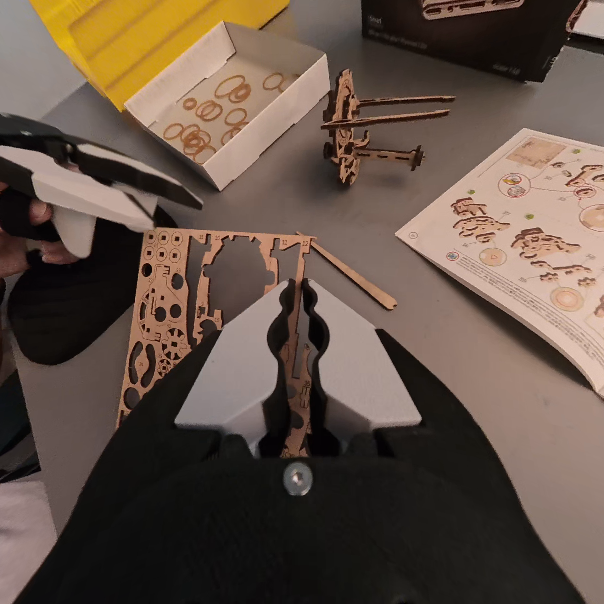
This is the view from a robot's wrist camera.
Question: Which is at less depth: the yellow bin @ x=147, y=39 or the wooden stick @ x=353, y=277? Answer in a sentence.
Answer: The wooden stick is in front.

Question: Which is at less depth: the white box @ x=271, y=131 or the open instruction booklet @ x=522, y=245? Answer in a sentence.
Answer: The open instruction booklet is in front.

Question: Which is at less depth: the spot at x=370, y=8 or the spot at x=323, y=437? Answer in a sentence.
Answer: The spot at x=323, y=437 is in front.

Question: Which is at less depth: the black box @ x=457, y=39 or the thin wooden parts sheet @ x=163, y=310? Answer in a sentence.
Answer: The thin wooden parts sheet is in front.

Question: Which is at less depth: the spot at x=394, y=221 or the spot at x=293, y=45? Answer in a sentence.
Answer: The spot at x=394, y=221 is in front.

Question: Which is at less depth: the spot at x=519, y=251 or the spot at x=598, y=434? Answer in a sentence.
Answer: The spot at x=598, y=434 is in front.

